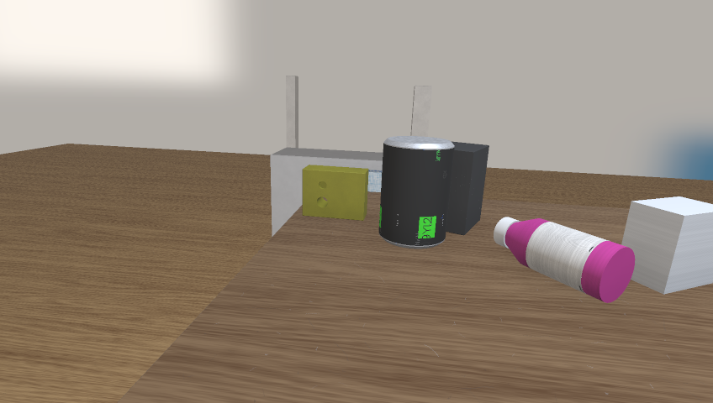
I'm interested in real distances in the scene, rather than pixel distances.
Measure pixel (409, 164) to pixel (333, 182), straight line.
13.0 centimetres

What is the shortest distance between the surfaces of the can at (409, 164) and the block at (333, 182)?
3.9 centimetres

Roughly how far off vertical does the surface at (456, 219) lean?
0°

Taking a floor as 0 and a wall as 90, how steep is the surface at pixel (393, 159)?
90°

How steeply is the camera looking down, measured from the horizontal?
16°

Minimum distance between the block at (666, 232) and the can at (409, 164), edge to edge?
16.2 centimetres

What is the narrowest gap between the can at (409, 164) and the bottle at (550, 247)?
5.0 centimetres

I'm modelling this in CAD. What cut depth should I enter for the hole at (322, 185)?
0.5 centimetres

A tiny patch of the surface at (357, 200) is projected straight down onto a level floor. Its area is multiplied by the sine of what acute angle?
0°

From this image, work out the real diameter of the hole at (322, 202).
1.4 centimetres

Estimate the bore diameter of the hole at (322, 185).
1.0 centimetres

